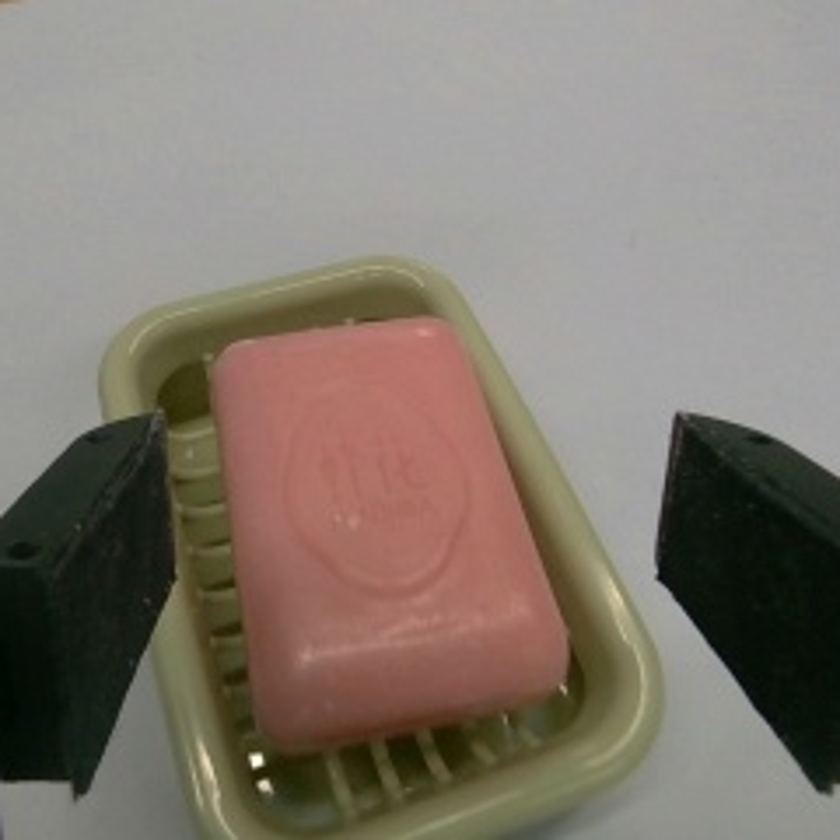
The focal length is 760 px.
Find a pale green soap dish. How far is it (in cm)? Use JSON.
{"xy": [607, 659], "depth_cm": 13.6}
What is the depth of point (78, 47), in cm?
27.8
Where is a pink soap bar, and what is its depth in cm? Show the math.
Position in the image: (383, 526)
Opposite edges: (363, 327), (417, 726)
Size in the image = sqrt((417 - 363)**2 + (726 - 327)**2) = 403 px
Physical size ~ 7.4 cm
Depth = focal length * physical size / size in the image = 760 * 7.4 / 403 = 14.0 cm
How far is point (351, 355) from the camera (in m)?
0.149
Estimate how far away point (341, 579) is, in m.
0.127
